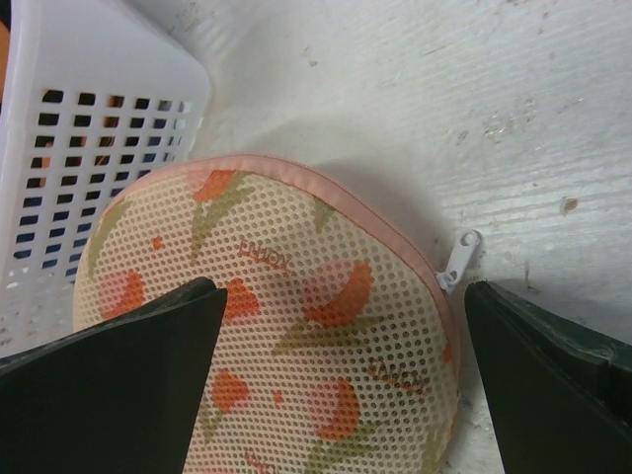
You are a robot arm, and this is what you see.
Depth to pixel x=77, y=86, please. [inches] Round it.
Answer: 7
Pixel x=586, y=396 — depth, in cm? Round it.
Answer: 7
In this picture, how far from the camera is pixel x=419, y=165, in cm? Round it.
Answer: 17
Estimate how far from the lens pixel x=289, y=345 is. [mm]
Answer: 167
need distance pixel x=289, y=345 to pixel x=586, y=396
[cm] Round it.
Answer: 11
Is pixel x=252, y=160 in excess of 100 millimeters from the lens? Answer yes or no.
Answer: Yes.
